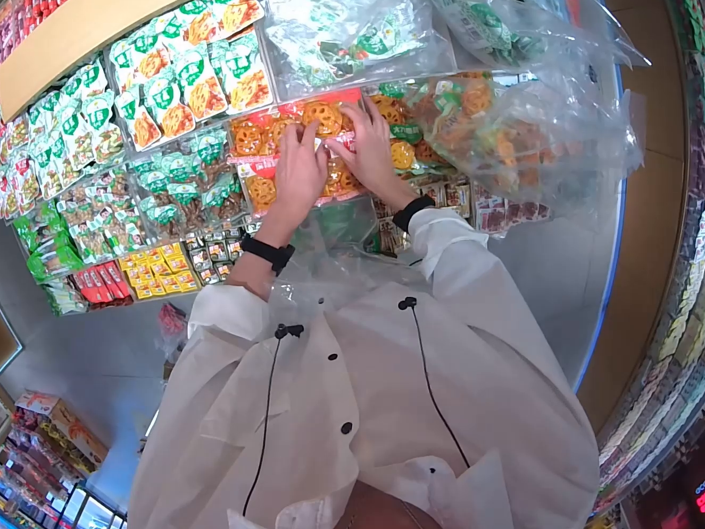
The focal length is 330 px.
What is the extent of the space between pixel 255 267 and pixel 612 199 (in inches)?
77.84

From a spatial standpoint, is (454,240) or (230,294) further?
(454,240)

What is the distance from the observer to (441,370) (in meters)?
0.29

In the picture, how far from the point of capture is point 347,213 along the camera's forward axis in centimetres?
79.3

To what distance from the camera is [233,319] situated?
1.213 feet

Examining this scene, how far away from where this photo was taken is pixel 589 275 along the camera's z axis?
1.65 metres

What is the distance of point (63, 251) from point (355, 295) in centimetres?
86.7

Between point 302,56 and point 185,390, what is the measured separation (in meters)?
0.45

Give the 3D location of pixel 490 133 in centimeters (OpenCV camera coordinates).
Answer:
(23.1, -20.9, 46.9)

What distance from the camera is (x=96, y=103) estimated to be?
362 millimetres

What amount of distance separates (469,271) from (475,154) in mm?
224

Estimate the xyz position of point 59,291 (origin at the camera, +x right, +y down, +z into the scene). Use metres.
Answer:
(-1.105, 0.123, 0.859)

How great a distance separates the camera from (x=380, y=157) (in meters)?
0.53

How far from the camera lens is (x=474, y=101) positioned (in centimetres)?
45.1

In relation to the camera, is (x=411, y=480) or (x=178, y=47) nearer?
(x=411, y=480)

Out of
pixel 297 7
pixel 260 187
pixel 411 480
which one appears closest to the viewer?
pixel 411 480

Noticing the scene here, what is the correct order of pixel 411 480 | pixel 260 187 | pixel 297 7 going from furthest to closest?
1. pixel 260 187
2. pixel 297 7
3. pixel 411 480

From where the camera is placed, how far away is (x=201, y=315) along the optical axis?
1.211ft

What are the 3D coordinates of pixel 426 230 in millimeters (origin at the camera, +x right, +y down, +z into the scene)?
(108, -48, 465)

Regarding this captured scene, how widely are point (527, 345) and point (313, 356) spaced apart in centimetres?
24.2

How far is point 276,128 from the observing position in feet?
1.78

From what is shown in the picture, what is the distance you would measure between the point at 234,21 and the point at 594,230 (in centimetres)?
193.8
